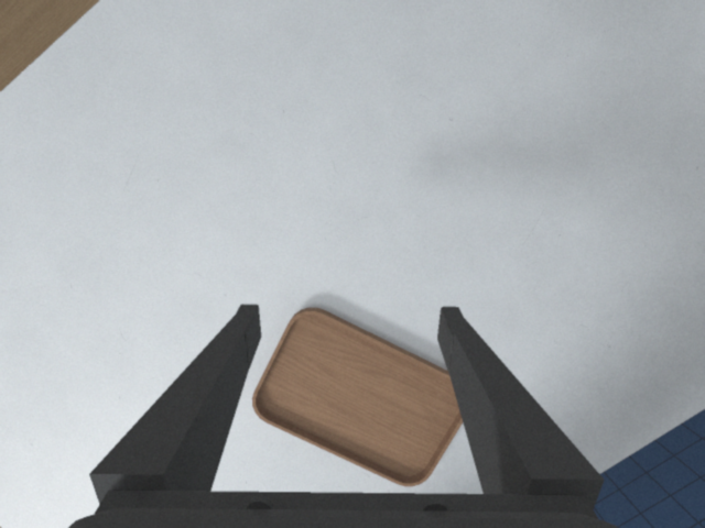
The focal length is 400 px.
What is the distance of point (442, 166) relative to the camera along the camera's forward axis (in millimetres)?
390

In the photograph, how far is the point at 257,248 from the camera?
15.98 inches

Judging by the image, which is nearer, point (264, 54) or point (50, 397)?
point (264, 54)

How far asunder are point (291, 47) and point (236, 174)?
0.421ft

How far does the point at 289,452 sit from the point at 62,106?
1.377 feet

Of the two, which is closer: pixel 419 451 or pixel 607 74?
pixel 607 74

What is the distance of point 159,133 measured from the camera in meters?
0.389

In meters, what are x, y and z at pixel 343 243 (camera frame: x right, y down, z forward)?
(-0.009, -0.020, 0.404)

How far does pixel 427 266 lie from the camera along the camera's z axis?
407 millimetres

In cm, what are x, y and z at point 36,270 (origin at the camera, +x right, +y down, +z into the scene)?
(-32.4, 0.6, 41.3)

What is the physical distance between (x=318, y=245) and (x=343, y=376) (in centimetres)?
14.1

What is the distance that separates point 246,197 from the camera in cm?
39.8

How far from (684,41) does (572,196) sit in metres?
0.166

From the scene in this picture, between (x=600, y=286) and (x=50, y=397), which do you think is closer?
(x=600, y=286)

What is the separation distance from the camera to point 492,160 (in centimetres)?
38.8

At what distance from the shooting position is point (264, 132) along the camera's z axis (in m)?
0.387

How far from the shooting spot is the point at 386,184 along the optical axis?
394 mm
